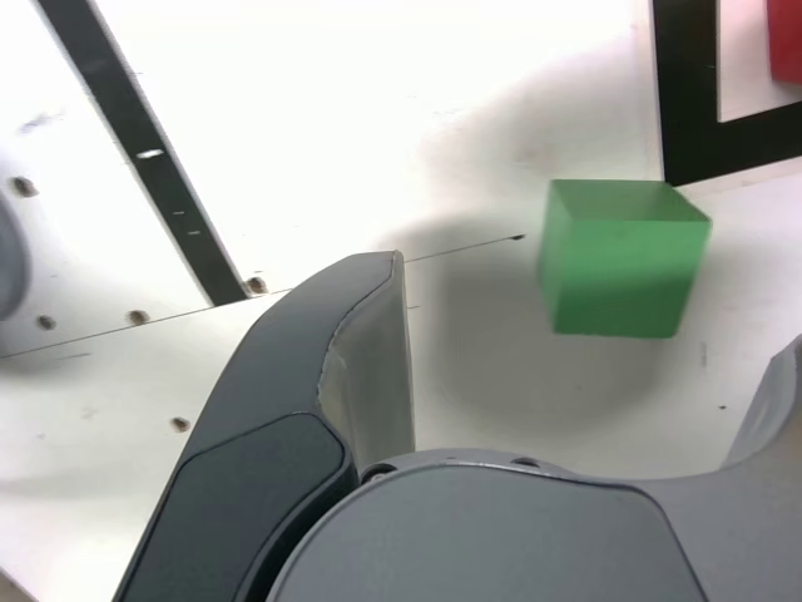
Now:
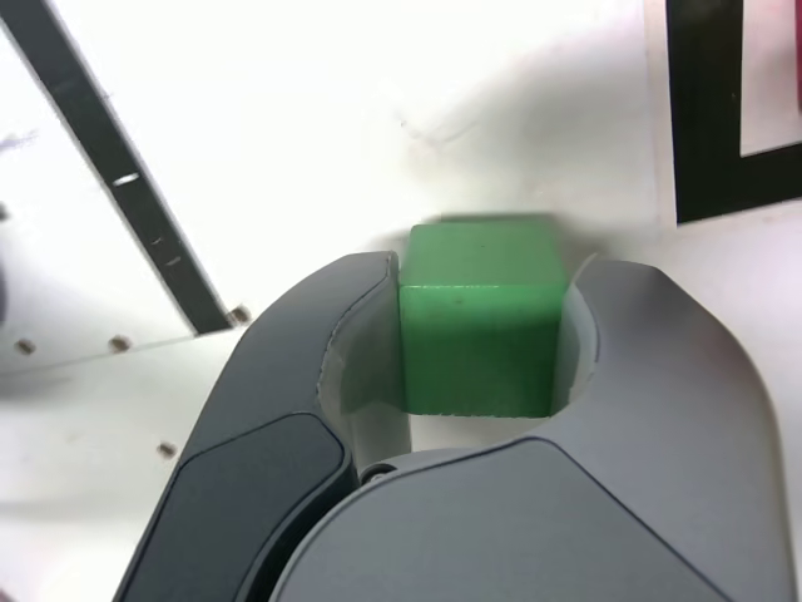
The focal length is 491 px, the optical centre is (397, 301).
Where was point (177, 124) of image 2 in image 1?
[200, 100]
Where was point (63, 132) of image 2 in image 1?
[91, 109]
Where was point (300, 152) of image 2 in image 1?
[315, 125]
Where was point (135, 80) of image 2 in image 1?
[162, 59]
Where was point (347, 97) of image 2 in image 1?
[360, 72]
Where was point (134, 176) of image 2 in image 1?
[158, 151]
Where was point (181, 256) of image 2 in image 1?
[200, 229]
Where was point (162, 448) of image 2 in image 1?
[175, 421]
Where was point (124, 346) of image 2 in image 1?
[142, 319]
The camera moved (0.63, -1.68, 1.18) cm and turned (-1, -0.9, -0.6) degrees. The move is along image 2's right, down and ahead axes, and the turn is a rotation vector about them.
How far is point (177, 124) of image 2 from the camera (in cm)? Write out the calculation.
In image 1: (200, 100)
Lens distortion: small
With the camera's turn undone = (200, 100) rotated by (1, 0.9, 0.6) degrees = (210, 89)
Disparity in y = 89 - 124 = -35 px
Pixels from centre = 89 - 301 = -212 px
Depth = (focal length × move down - pixels from centre × move ahead) / disparity = (491 × (-1.68) - (-212) × 1.18) / (-35) = (-824.88 - (-250.16)) / (-35) = -574.72 / (-35) = 16.4 cm
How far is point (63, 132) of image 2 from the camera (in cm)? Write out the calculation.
In image 1: (91, 109)
Lens distortion: small
With the camera's turn undone = (91, 109) rotated by (1, 0.9, 0.6) degrees = (102, 98)
Disparity in x = 102 - 63 = 39 px
Pixels from centre = 102 - 397 = -295 px
Depth = (focal length × move right - pixels from centre × move ahead) / disparity = (491 × 0.63 - (-295) × 1.18) / 39 = (309.33 - (-348.1)) / 39 = 657.43 / 39 = 16.9 cm
